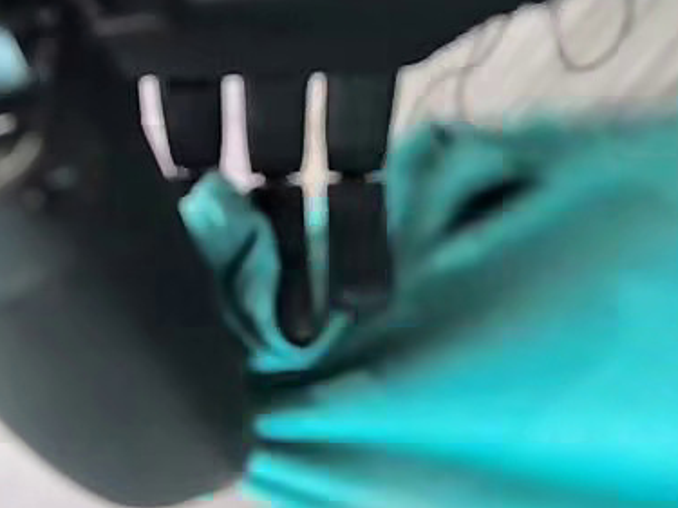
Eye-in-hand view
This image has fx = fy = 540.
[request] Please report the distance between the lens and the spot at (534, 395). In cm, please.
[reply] ~12.7cm.
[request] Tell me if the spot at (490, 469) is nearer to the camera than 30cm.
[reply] Yes.
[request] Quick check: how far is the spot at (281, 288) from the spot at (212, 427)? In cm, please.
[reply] ~4.7cm.
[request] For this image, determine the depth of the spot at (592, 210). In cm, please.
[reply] ~14.9cm.
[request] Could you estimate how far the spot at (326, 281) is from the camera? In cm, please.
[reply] ~12.2cm.
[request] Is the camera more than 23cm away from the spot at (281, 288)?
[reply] No.
